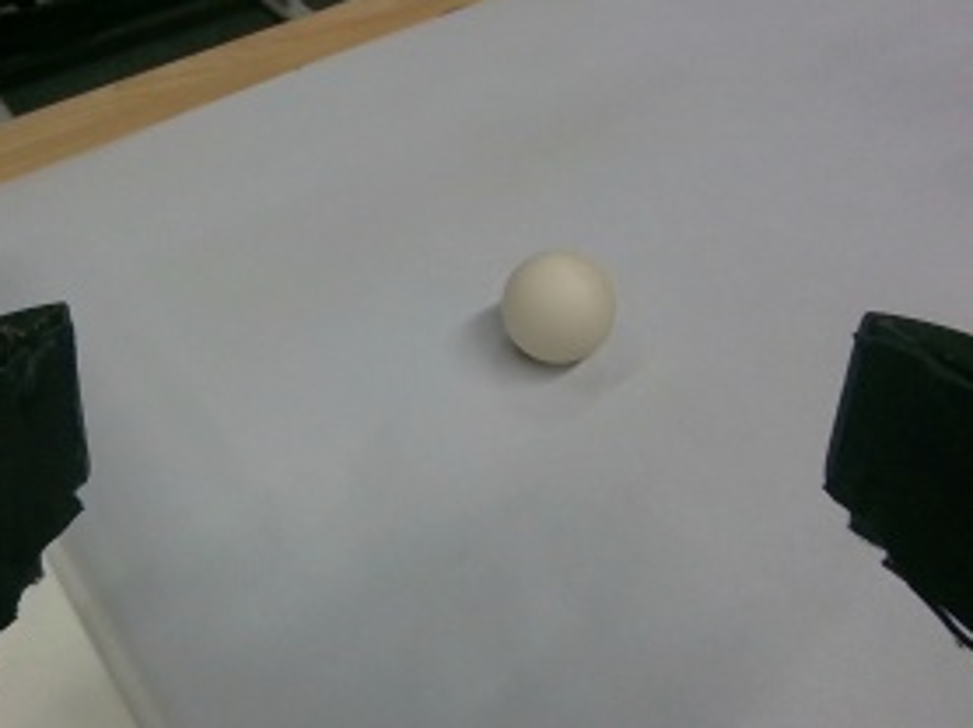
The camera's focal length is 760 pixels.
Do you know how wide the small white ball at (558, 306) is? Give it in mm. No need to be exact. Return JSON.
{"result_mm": 38}

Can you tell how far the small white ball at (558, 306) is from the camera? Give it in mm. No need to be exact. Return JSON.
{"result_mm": 258}

